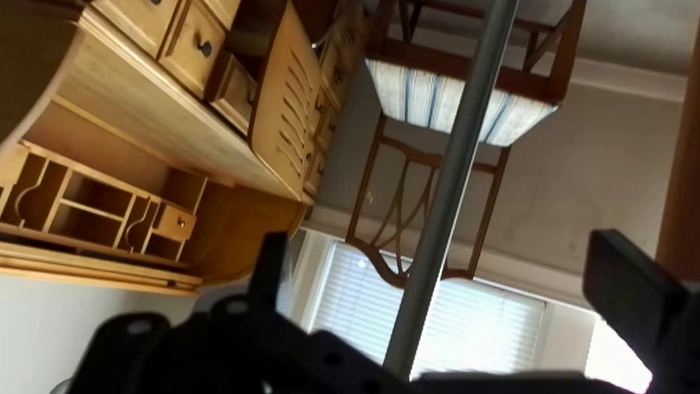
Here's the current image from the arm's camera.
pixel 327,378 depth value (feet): 0.3
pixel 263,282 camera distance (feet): 0.4
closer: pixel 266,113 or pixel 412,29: pixel 266,113
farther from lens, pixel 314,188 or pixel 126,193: pixel 314,188
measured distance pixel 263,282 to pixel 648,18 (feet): 5.7
